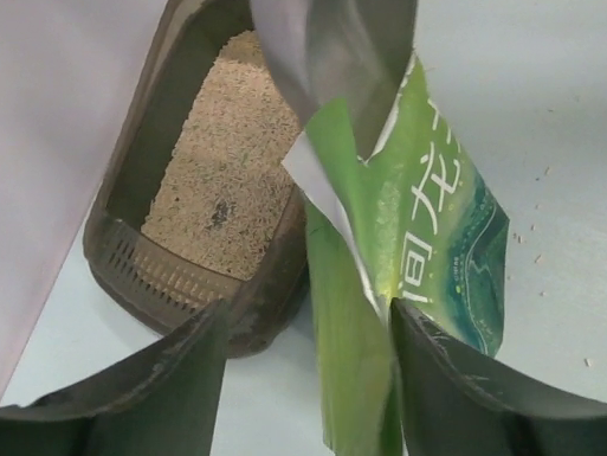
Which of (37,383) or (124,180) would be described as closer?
(124,180)

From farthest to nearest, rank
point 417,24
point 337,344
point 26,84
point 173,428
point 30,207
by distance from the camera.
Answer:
1. point 30,207
2. point 26,84
3. point 417,24
4. point 337,344
5. point 173,428

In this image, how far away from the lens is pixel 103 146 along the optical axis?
0.620 metres

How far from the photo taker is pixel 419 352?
0.343 ft

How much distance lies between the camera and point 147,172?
20.73 inches

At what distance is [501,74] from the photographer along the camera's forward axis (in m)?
0.428

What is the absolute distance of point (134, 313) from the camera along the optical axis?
0.451 metres

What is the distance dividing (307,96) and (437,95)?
0.307m

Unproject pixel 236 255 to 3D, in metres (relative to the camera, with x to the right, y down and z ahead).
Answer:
(-0.071, 0.029, 0.492)

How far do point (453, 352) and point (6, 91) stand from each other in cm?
56.3

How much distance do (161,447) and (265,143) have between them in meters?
0.447

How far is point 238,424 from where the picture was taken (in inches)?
17.88

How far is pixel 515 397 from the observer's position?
0.238 feet

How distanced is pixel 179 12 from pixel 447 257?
1.265 feet

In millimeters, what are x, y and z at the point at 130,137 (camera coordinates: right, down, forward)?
(-181, -94, 492)

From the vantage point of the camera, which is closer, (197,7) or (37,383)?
(197,7)

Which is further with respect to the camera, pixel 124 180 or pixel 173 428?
pixel 124 180

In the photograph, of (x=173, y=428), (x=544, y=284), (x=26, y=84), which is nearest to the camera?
(x=173, y=428)

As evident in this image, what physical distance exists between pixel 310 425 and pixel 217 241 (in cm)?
21.4

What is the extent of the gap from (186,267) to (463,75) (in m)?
0.321

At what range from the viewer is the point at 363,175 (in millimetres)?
188

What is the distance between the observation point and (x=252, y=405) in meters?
0.453

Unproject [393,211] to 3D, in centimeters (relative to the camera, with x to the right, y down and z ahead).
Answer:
(4.0, -0.7, 20.6)
